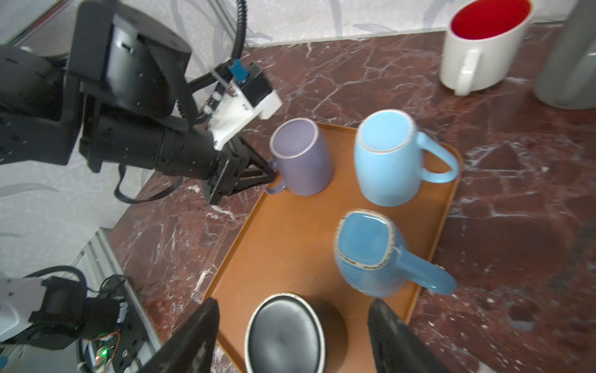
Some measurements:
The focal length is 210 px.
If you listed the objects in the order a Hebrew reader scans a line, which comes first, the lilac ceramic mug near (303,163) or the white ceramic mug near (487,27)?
the white ceramic mug
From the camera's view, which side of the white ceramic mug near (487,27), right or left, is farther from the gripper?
right
